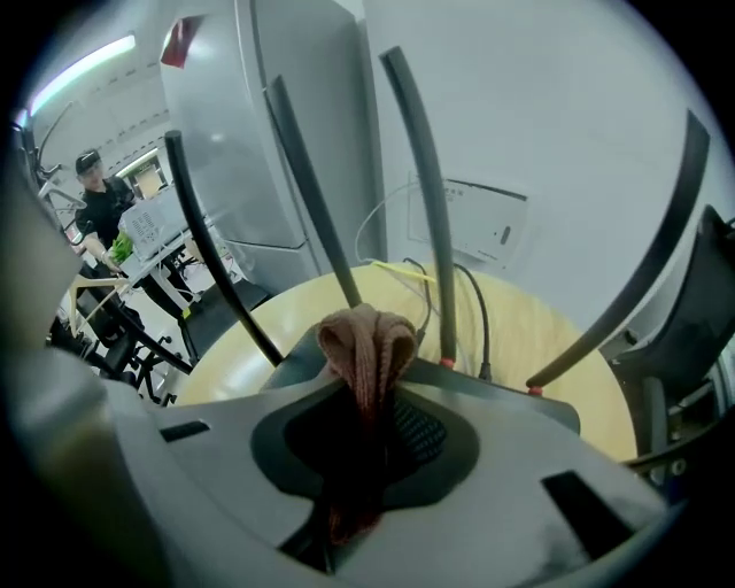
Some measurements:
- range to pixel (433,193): 6.5 centimetres
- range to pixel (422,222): 49.7 centimetres
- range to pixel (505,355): 15.3 centimetres
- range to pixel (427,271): 25.0 centimetres
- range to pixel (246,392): 15.5 centimetres
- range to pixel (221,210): 45.7 centimetres
